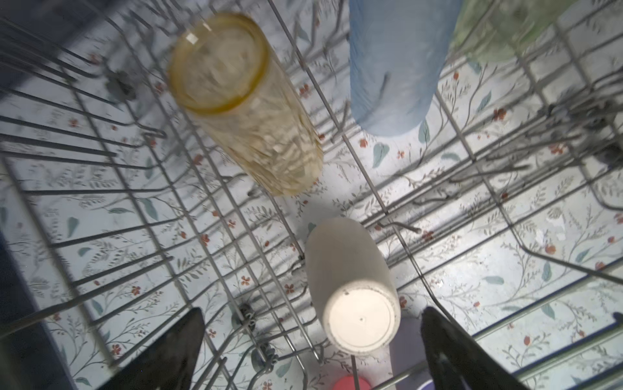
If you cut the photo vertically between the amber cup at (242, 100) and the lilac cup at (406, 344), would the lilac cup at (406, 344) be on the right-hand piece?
yes
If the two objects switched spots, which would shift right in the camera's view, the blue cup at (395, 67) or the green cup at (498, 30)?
the blue cup
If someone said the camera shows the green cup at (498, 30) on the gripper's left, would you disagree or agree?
disagree
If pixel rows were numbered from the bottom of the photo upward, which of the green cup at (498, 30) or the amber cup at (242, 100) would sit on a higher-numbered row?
the green cup
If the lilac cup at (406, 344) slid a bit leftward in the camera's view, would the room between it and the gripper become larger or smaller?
smaller
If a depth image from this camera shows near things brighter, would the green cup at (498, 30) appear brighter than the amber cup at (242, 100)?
no
